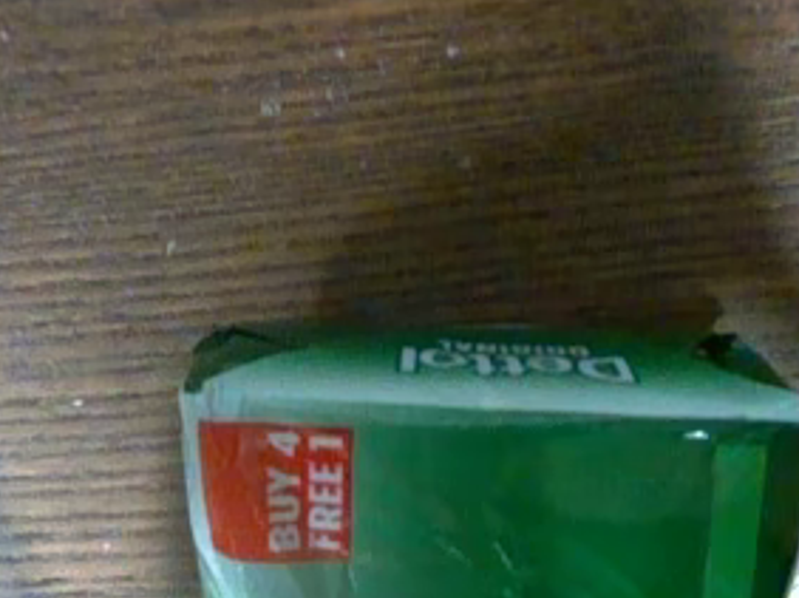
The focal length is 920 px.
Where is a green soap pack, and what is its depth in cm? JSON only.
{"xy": [500, 505], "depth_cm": 7.5}
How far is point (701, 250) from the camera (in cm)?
9.8
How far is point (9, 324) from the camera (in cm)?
10.1
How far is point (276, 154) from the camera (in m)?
0.095
